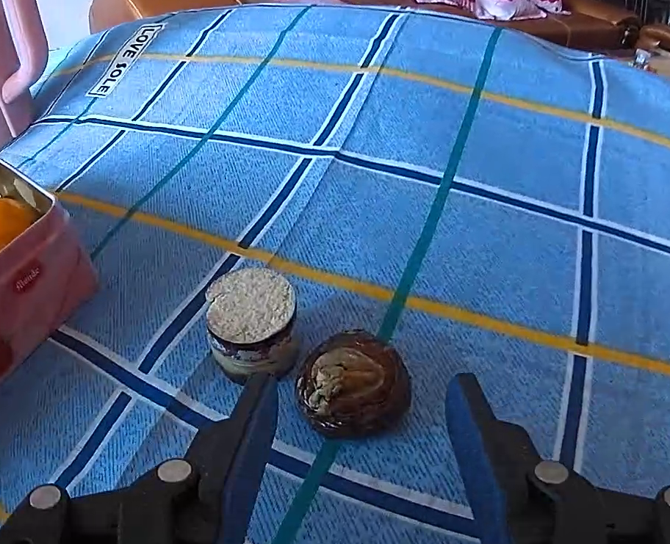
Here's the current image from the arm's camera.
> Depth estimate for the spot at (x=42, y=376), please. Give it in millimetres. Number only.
161
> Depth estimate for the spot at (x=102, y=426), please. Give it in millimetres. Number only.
145
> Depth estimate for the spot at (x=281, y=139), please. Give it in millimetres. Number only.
263
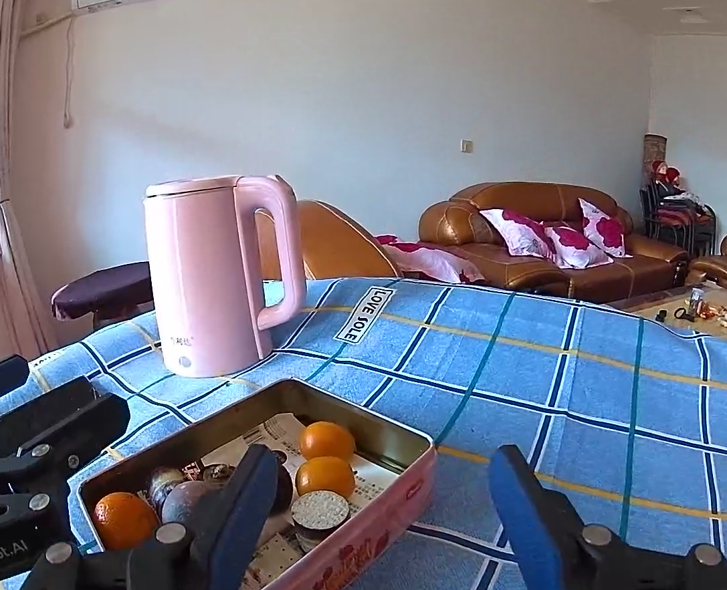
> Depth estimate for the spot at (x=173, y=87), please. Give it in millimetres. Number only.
1902
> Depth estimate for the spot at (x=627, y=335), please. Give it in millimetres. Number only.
365
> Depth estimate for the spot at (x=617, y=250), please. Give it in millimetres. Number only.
2571
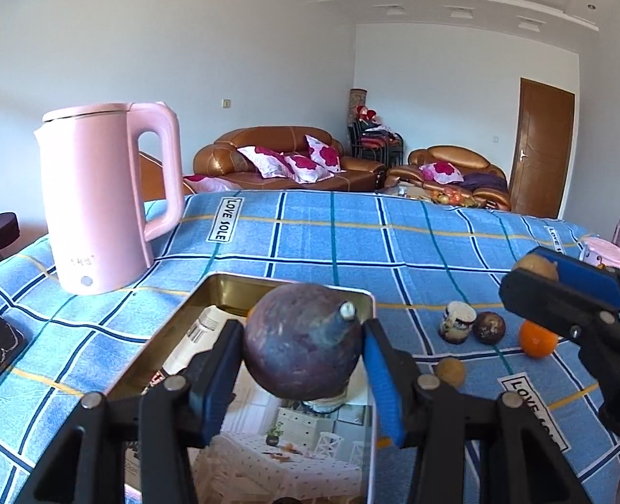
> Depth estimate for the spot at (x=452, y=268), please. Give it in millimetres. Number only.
371
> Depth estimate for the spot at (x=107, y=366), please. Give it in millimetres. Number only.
186
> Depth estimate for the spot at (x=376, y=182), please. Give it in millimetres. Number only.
3297
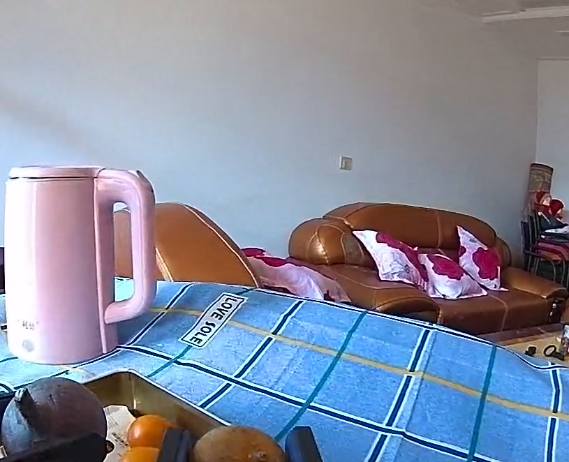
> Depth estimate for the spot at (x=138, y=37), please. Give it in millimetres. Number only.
2182
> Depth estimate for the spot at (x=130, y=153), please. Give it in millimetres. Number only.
2252
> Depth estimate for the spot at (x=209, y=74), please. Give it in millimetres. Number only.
2407
